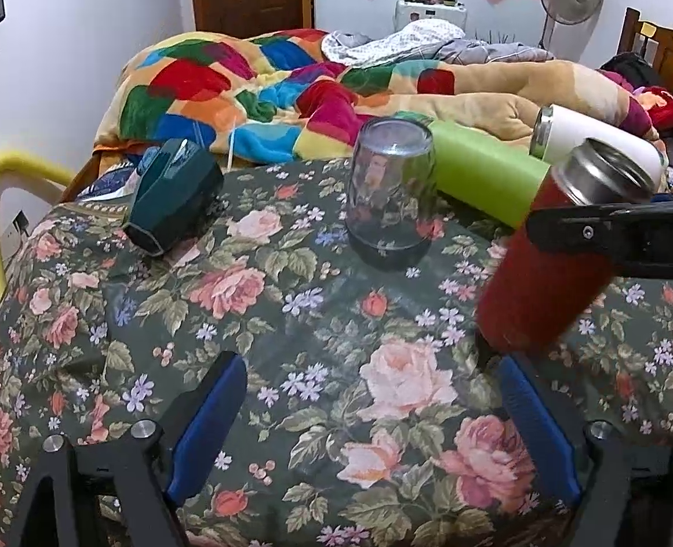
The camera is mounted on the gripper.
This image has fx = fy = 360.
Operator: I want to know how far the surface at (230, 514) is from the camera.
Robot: Estimated at 159 mm.
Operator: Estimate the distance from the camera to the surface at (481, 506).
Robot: The camera is 153 mm from the surface at (481, 506).
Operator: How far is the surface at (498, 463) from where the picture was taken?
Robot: 166 mm.
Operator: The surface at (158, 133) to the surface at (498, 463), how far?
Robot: About 688 mm, straight-line.
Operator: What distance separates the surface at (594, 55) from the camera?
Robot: Maybe 1279 mm.
